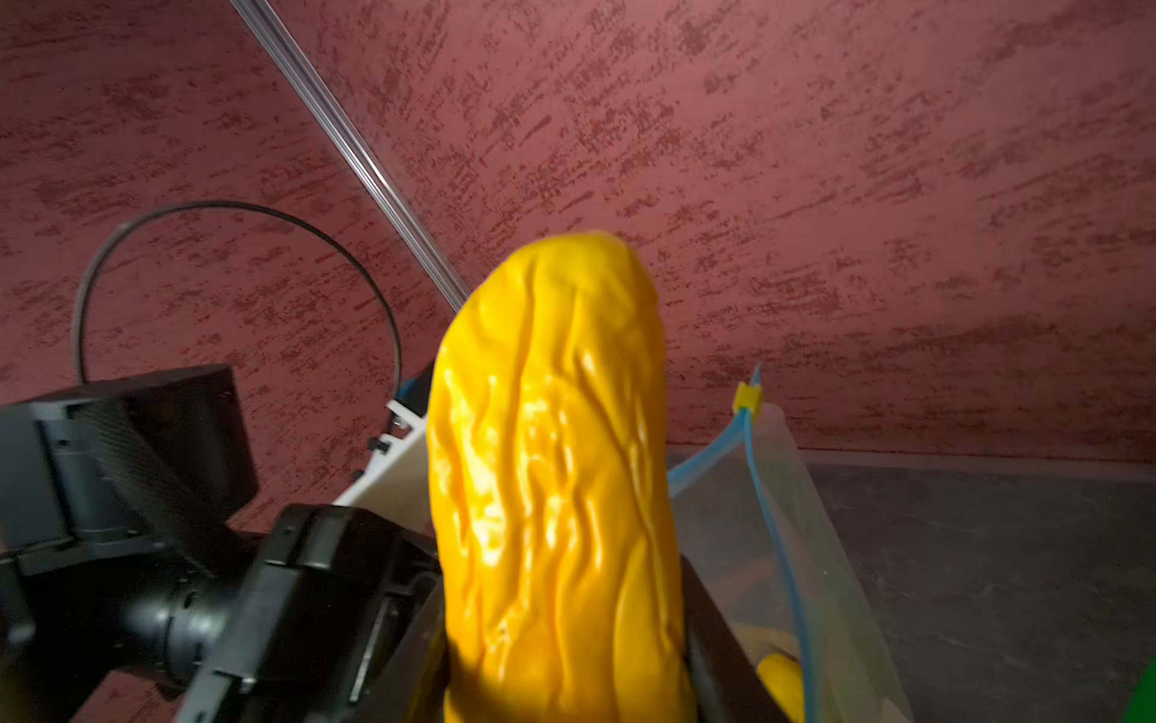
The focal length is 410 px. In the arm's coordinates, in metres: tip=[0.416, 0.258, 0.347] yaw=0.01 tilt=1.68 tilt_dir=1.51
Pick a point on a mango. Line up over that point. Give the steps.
Mango: pixel (550, 470)
Going straight down, the gripper lands at: (573, 585)
Gap right in the image ~ 0.017 m (measured parallel to the ground, though from here the point appears left of the landing spot)
Gap up in the image ~ -0.014 m (measured parallel to the ground, though from here the point appears above the landing spot)
Image right, in the arm's axes = (cos(yaw), sin(yaw)) = (cos(0.01), sin(0.01)) = (1.000, 0.010)
Image up, in the arm's axes = (-sin(yaw), cos(yaw)) = (-0.010, 1.000)
Move = gap right * image right + gap up * image up = 0.017 * (1.000, 0.010) + (-0.014) * (-0.010, 1.000) = (0.017, -0.014) m
Target = tip + move = (0.416, 0.258) + (0.017, -0.014) = (0.433, 0.244) m
Length of the move = sqrt(0.017**2 + (-0.014)**2) = 0.022 m
Lined up before moving (within 0.02 m)? 0.022 >= 0.02, so no
